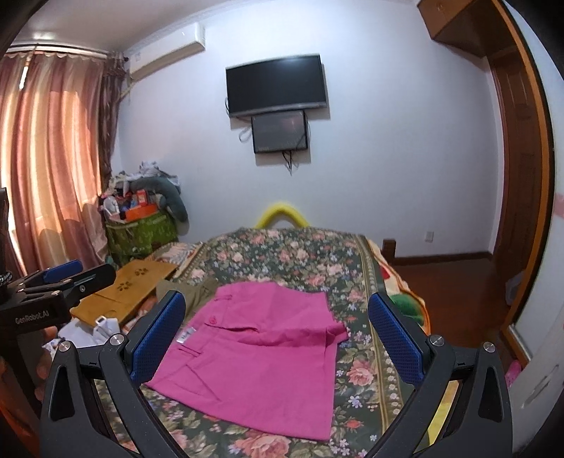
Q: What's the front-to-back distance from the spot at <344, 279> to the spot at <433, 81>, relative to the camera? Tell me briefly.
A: Just about 45.9 centimetres.
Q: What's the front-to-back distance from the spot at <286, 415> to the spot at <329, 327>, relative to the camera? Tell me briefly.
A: Just about 18.5 centimetres.
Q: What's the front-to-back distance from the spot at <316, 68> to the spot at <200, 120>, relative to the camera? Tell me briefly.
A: Just about 35.3 centimetres.
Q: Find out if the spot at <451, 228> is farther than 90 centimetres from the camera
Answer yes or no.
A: Yes
